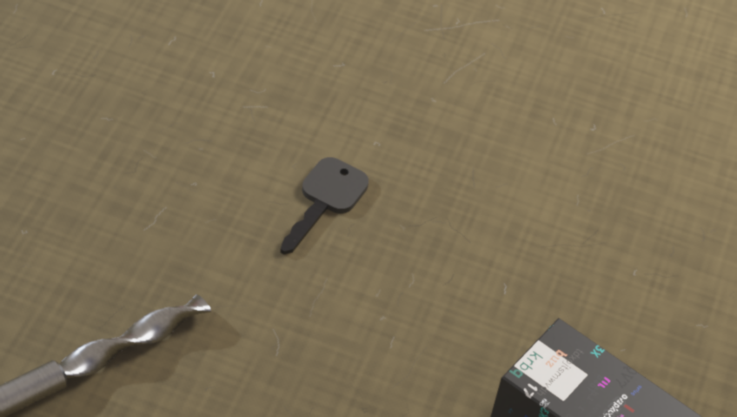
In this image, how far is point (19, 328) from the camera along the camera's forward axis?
716 mm

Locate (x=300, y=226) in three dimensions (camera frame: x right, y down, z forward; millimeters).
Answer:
(-29, 8, 759)

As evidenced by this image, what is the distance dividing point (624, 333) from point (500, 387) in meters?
0.09

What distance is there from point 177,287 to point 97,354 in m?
0.05

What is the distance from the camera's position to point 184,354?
0.72 m

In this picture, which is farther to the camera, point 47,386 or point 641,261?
point 641,261

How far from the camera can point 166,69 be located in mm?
813

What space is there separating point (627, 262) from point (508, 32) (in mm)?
143

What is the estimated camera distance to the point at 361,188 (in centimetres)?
77.5

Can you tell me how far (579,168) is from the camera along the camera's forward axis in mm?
799

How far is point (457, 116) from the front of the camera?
2.662 ft

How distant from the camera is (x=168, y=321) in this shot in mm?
715

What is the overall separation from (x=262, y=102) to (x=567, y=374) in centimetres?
21.3

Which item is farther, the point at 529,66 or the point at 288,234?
the point at 529,66

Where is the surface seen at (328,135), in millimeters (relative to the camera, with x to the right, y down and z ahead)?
(-18, -33, 797)

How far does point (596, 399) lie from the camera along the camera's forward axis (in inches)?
26.30

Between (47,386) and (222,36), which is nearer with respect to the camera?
(47,386)
